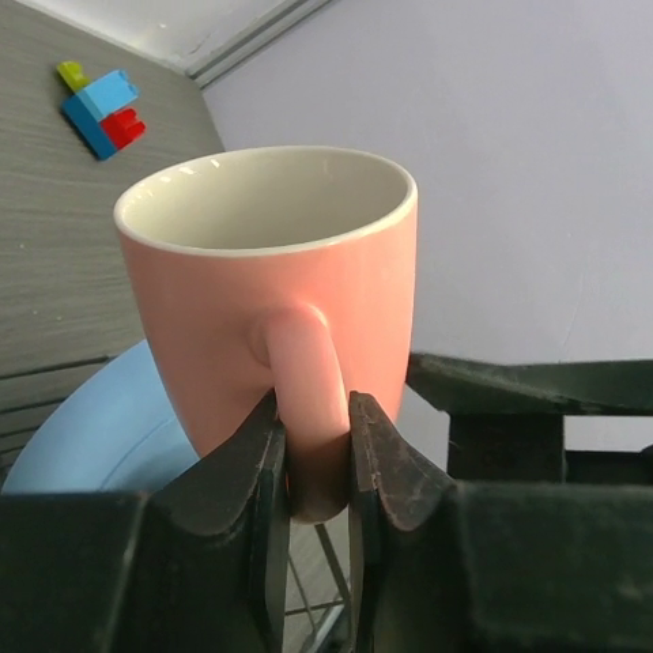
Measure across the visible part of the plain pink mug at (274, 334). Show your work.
Physical span: about 7.1 cm
Edges: (146, 334), (410, 334)
Apparent span = 410 - 146 = 264 px
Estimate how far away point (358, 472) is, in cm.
9.0
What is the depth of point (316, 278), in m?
0.132
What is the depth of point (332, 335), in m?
0.139
